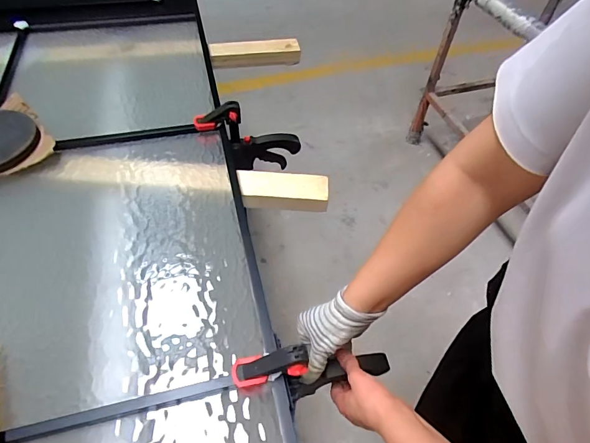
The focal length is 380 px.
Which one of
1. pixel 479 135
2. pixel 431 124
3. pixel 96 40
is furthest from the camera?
pixel 431 124

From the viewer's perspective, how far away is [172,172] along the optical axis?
25.81 inches

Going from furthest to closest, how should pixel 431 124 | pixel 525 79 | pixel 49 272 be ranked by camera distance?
pixel 431 124 → pixel 49 272 → pixel 525 79

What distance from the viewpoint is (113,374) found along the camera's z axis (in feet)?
1.470

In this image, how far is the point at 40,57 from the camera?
0.896 metres

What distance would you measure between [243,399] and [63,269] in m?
0.310

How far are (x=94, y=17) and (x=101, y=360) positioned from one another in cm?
85.9

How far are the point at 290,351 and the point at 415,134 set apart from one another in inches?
66.64

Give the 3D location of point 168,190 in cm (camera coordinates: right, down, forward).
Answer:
(-20.6, -5.0, 61.9)

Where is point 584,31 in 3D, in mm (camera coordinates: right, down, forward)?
(178, -117, 234)

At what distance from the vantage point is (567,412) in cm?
26.0

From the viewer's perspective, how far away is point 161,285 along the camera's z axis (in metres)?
0.516

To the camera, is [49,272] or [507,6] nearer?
[49,272]

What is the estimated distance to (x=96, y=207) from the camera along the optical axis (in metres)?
0.607

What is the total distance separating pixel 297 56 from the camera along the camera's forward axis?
982mm

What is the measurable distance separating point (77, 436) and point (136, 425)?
6.1 cm

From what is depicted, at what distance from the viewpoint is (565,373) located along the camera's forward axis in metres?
0.253

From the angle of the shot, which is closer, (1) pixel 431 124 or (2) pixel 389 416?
(2) pixel 389 416

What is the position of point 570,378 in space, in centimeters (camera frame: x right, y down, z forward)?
(17.9, 10.2, 24.7)

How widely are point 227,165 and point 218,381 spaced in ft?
1.213

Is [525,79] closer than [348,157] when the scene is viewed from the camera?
Yes

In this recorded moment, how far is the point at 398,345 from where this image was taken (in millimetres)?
1306

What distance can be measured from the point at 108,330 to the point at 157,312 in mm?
61
